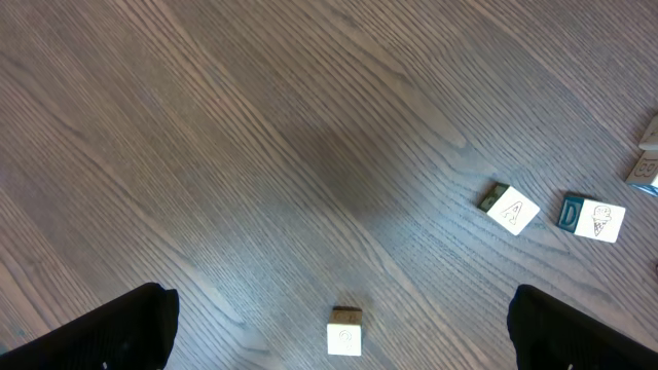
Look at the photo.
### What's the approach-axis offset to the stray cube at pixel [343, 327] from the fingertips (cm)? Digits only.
14.3

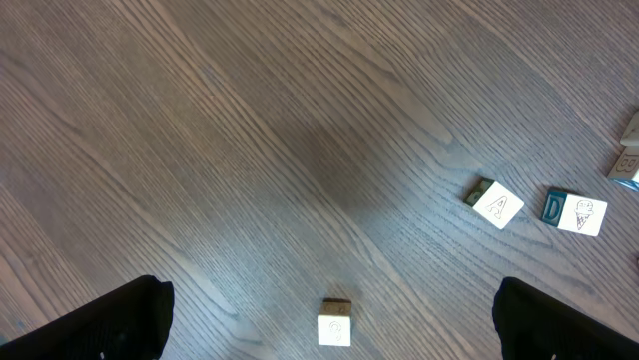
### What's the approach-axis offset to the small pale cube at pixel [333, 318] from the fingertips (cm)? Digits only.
14.5

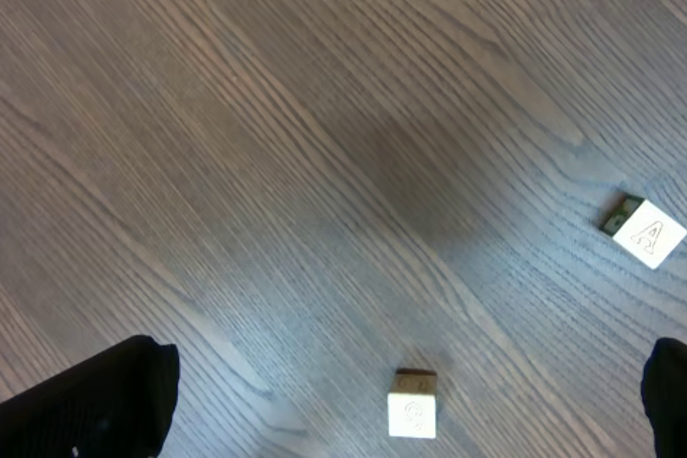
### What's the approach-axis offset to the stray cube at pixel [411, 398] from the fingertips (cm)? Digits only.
14.3

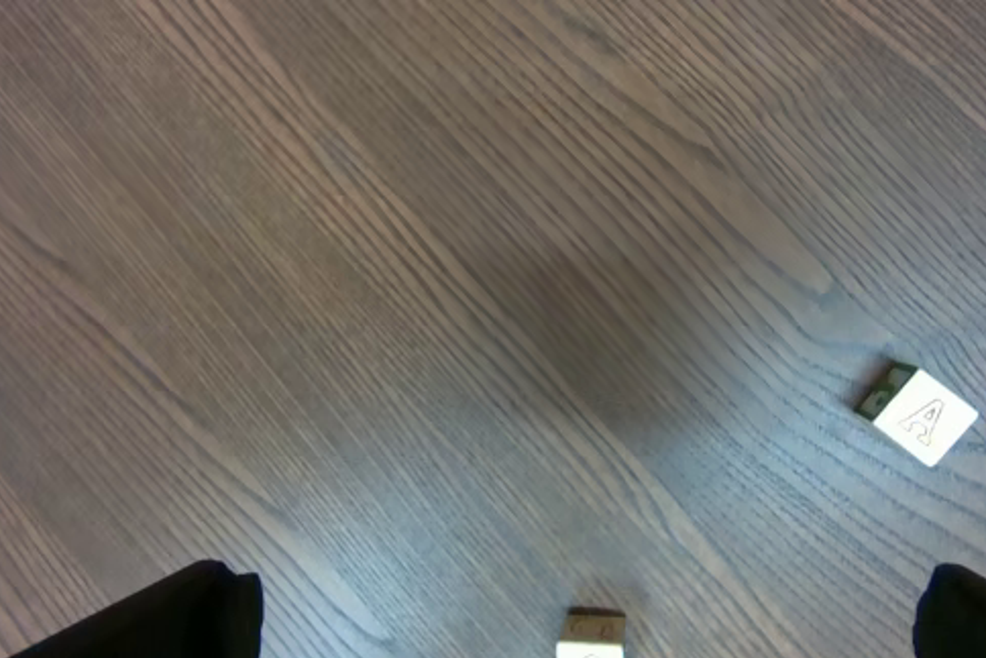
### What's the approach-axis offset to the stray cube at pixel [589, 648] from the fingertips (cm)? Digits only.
14.3

